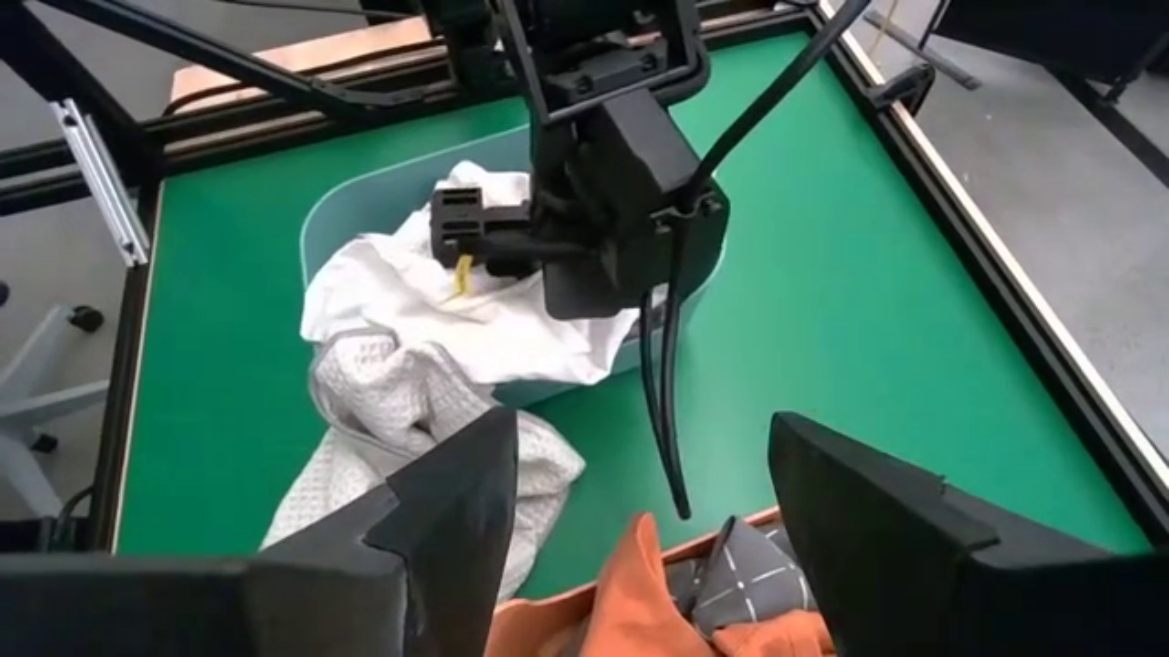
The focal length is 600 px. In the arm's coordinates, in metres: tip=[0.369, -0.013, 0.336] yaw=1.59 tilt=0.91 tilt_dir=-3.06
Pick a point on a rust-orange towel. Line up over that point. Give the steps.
Rust-orange towel: at (612, 594)
Spot straight below the gripper: (652, 599)
Error right in the image: about -0.020 m
Error up in the image: about 0.003 m
Image right, in the arm's axes = (cos(yaw), sin(yaw)) = (cos(1.59), sin(1.59)) = (-0.019, 1.000)
Image up, in the arm's axes = (-sin(yaw), cos(yaw)) = (-1.000, -0.019)
Move = error right * image right + error up * image up = -0.020 * (-0.019, 1.000) + 0.003 * (-1.000, -0.019) = (-0.003, -0.020) m
Goal = tip + move = (0.369, -0.013) + (-0.003, -0.020) = (0.366, -0.033) m
Length of the move = sqrt((-0.003)^2 + (-0.020)^2) = 0.02022 m
Lined up already (within 0.02 m)? 0.02022 >= 0.02, so no
